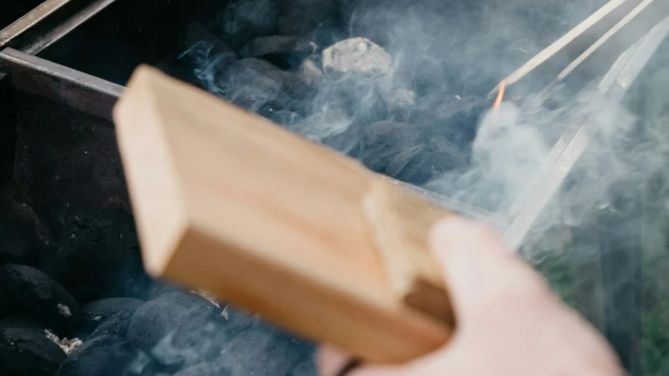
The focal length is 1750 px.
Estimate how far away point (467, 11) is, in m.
1.391
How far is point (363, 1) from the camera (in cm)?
139.0
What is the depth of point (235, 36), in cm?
135.5
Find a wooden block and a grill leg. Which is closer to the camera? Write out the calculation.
Wooden block: at (277, 223), depth ≈ 65.4 cm
Grill leg: at (626, 345), depth ≈ 149.8 cm
Depths: 65.4 < 149.8
Closer: wooden block
